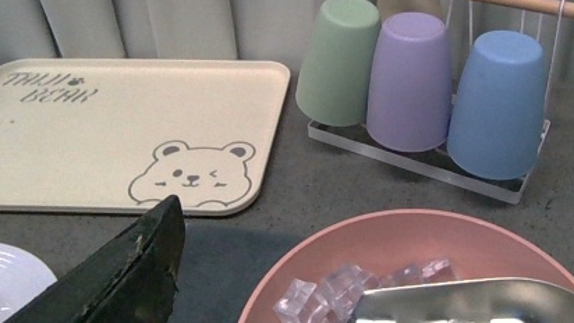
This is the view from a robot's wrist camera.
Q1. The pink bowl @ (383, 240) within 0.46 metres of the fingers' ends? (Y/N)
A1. Y

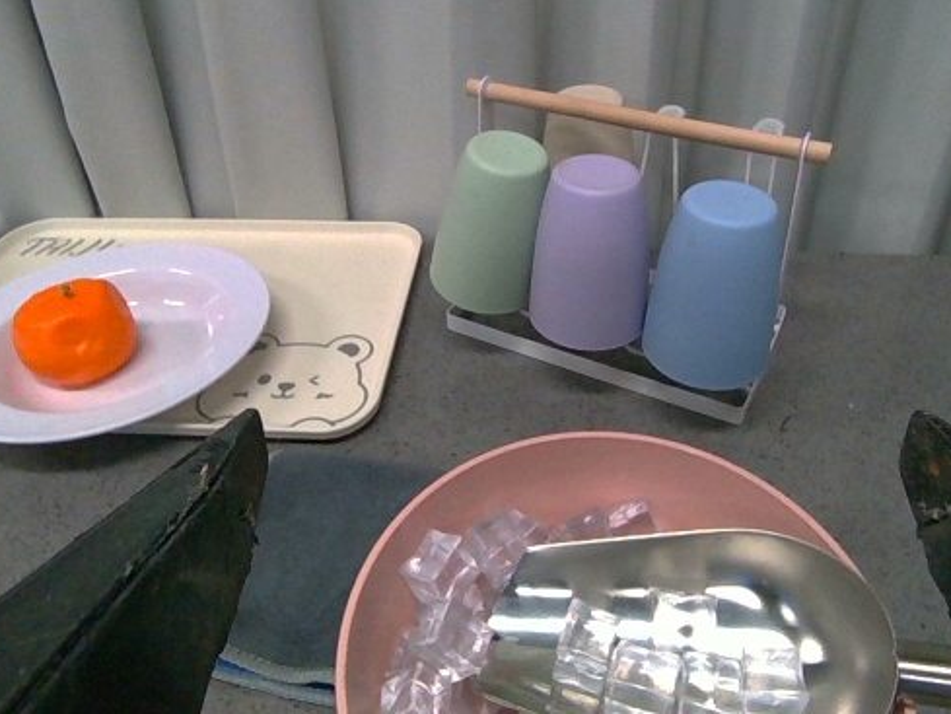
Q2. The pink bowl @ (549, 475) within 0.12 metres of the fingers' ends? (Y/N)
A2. N

